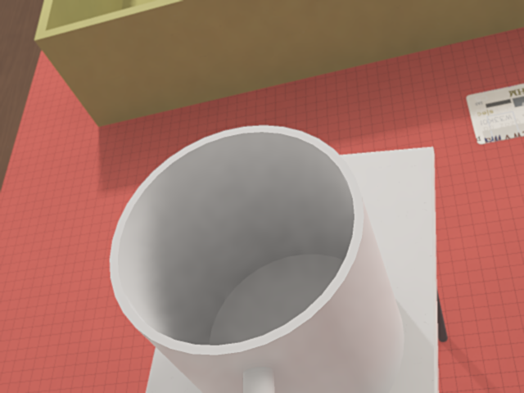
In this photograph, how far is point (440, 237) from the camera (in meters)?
0.533

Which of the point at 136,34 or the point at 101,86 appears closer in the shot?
the point at 136,34

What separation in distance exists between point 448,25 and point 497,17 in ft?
0.138

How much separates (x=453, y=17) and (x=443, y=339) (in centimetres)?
29.0

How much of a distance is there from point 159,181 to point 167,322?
0.055 m

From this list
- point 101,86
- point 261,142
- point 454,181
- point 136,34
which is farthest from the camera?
point 101,86

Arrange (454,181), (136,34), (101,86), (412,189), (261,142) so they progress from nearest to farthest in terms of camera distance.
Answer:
(261,142) < (412,189) < (454,181) < (136,34) < (101,86)

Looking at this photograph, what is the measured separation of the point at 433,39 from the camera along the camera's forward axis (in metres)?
0.637

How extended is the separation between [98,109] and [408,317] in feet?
1.564

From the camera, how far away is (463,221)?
1.755 feet

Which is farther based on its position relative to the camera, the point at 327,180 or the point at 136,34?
the point at 136,34

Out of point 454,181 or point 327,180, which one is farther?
point 454,181

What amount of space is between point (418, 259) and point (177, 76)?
0.406 metres

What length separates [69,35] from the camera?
2.046 ft

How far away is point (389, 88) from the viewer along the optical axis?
2.079 feet

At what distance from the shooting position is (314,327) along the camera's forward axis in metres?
0.215

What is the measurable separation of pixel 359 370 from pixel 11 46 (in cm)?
218.1

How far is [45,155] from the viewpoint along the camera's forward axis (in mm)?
719

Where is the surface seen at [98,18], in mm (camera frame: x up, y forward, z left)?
(155, 617, 142)

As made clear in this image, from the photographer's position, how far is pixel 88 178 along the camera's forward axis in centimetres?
68.1

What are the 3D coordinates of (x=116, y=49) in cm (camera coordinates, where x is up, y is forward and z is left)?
(13.2, 63.8, 13.1)

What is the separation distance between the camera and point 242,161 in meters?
0.275

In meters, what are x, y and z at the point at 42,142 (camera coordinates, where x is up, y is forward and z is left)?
(0.055, 0.732, 0.227)
